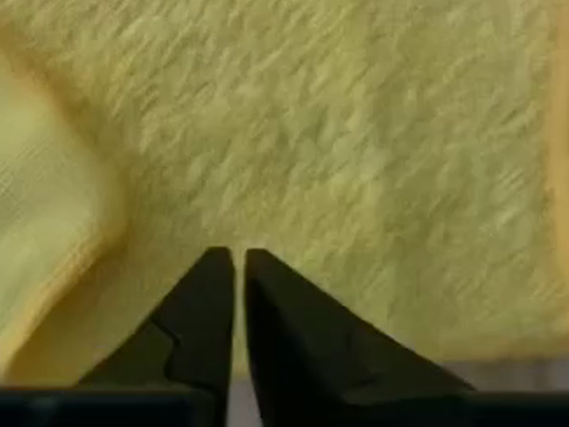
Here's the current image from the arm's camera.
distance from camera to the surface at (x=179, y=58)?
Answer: approx. 0.137m
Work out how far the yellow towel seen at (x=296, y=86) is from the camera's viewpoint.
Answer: approx. 0.137m
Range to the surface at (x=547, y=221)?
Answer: approx. 0.138m
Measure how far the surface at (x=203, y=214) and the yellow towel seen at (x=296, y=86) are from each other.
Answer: approx. 0.038m
